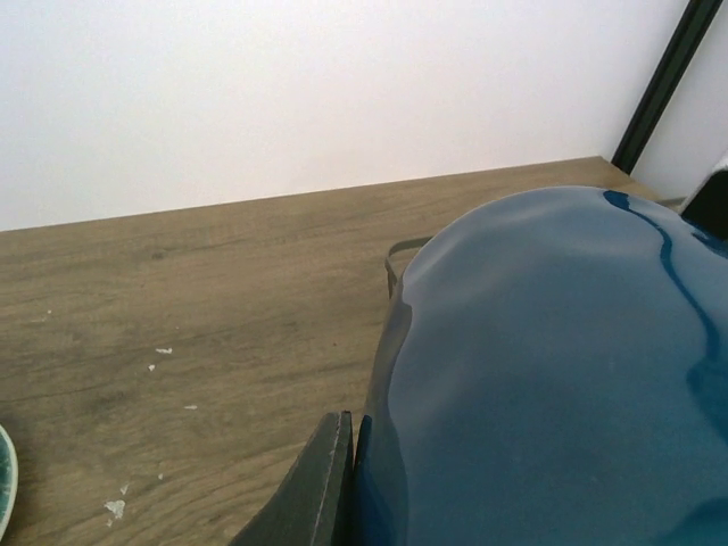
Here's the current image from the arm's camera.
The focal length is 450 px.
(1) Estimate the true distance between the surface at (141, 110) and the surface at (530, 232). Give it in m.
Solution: About 0.529 m.
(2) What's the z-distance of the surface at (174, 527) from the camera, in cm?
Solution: 30.7 cm or so.
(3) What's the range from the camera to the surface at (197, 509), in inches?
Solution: I'd say 12.5 in.
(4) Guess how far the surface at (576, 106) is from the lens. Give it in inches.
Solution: It's about 27.4 in away.
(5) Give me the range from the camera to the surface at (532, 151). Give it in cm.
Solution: Its depth is about 72.9 cm.
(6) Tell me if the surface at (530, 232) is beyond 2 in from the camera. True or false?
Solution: True
